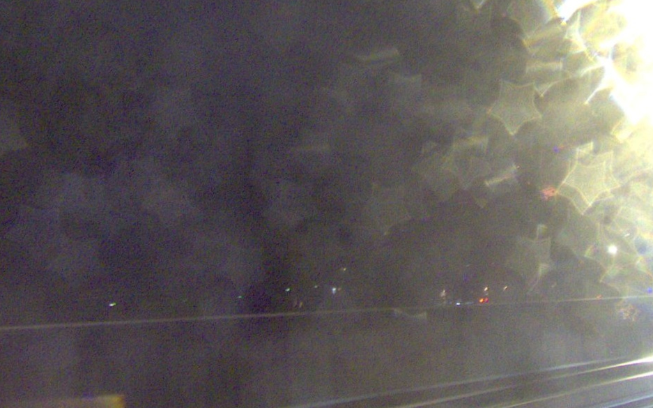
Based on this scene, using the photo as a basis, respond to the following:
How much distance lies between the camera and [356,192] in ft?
53.3

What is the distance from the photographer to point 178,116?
251ft

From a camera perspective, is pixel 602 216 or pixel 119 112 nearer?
pixel 602 216

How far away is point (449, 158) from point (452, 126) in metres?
0.94

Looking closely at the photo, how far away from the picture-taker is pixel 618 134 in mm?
10672

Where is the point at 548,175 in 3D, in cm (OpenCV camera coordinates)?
(338, -42, 1059)

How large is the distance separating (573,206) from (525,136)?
2136 millimetres

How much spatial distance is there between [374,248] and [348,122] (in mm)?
3006

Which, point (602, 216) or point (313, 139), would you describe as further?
point (313, 139)

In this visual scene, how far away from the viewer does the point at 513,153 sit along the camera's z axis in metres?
11.9

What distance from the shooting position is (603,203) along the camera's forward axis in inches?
423

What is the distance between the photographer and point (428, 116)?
15.6 m

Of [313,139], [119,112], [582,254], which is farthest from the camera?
[119,112]

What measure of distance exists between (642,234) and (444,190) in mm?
4217

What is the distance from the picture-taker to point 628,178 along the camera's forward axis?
34.0ft

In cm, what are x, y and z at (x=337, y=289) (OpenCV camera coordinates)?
(27, 200, 1687)

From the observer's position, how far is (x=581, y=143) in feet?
32.6

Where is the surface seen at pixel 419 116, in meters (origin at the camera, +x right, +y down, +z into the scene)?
(2.11, -1.88, 15.80)

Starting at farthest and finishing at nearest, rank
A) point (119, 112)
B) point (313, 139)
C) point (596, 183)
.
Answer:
point (119, 112) → point (313, 139) → point (596, 183)

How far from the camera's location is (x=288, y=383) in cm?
1347

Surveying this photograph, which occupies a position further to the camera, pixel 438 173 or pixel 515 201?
pixel 438 173

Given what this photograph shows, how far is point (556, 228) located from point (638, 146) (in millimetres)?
1836

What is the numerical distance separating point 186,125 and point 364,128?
63743 mm
